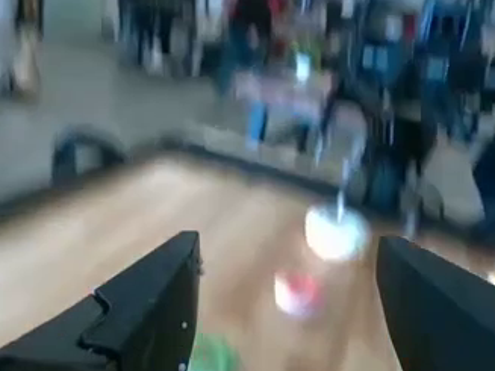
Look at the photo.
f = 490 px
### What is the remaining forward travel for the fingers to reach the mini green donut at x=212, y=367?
Around 18.2 cm.

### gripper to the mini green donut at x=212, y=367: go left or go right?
Left.

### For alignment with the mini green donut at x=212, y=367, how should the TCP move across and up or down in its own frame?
Left 4.1 cm / down 19.0 cm.

